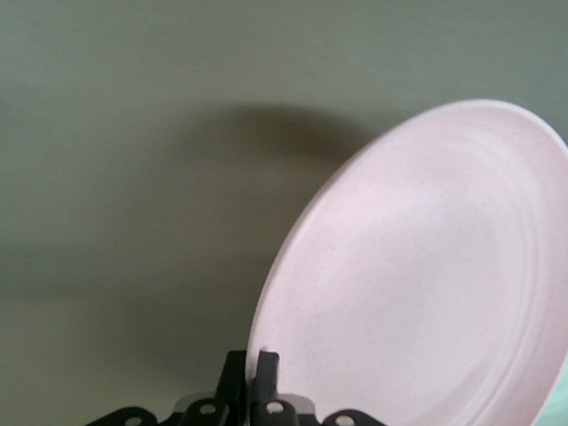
Say which is more distant from the camera: the point at (155, 376) or the pink plate at (438, 283).
(A) the pink plate at (438, 283) (B) the point at (155, 376)
Answer: (B)
which of the point at (470, 66) and the point at (3, 129) does the camera see from farther away
(A) the point at (3, 129) (B) the point at (470, 66)
Answer: (B)
I'm wondering how far the pink plate at (438, 283) is from the point at (138, 323).
(A) 0.356 metres (B) 0.190 metres (C) 0.102 metres (D) 0.665 metres
Answer: (B)
Given 0.1 metres, is the point at (551, 27) nearer the camera than that?
(A) No (B) Yes
Answer: (A)
What's the range from the camera to the point at (318, 123)?
(A) 0.124 metres (B) 0.265 metres
Answer: (B)
Tell me the distance between the point at (3, 129) and the point at (318, 123).
(A) 0.177 metres (B) 0.758 metres (C) 0.288 metres (D) 0.467 metres
Answer: (A)
